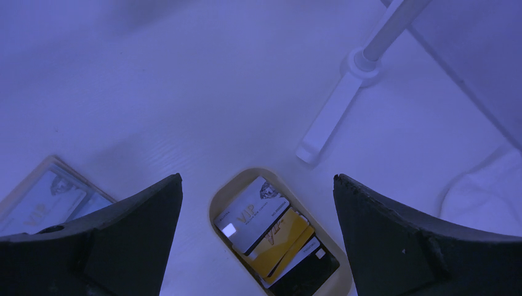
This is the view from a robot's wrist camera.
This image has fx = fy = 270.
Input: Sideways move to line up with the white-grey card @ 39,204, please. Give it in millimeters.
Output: Left by 257 mm
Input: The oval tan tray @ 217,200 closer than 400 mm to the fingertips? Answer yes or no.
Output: Yes
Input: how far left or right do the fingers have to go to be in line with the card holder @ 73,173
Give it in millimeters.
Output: Left by 233 mm
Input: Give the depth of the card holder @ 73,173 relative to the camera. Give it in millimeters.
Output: 332 mm
